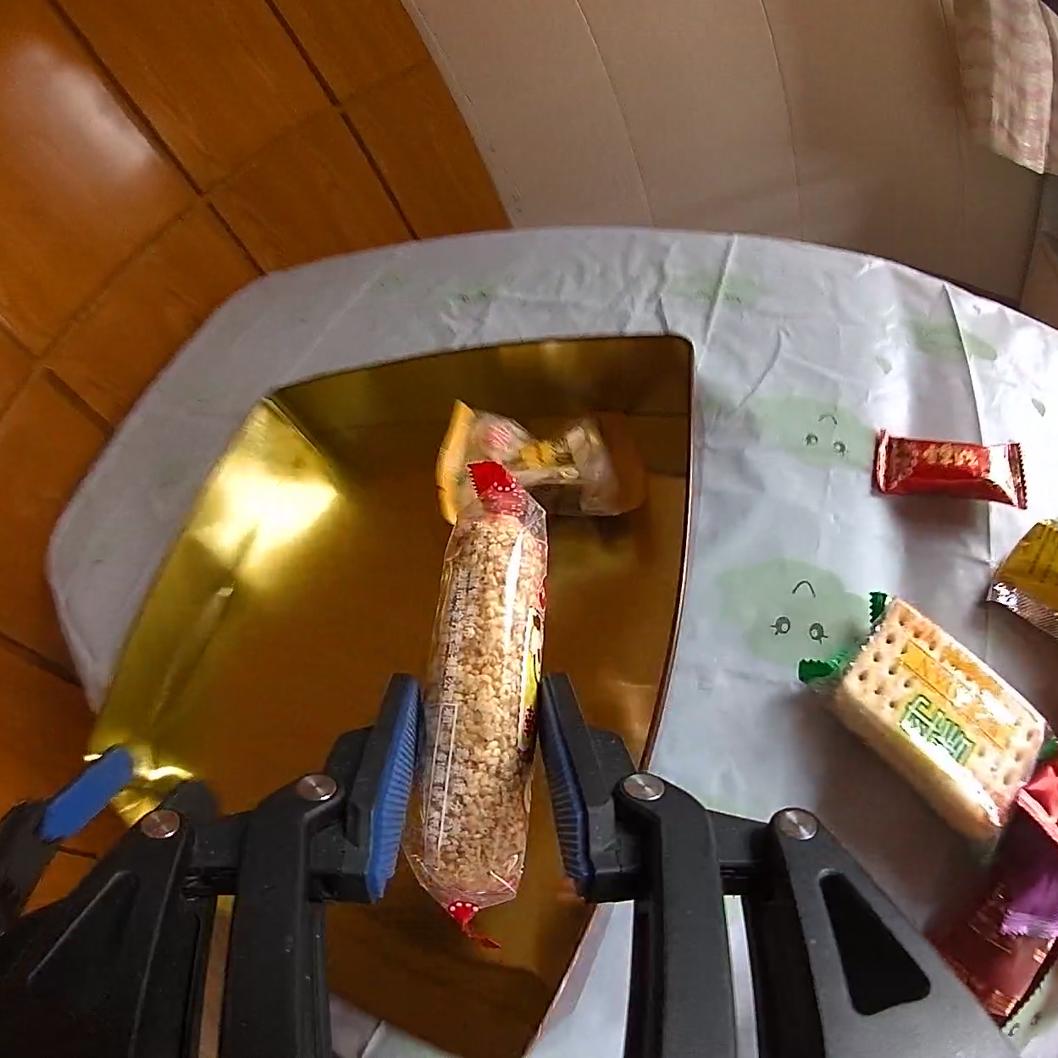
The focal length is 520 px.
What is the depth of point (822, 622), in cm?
16.8
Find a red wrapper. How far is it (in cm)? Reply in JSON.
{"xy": [900, 456], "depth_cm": 17.7}
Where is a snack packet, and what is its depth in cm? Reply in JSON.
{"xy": [472, 788], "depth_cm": 9.4}
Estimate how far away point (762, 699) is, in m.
0.164
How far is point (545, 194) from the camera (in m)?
1.174
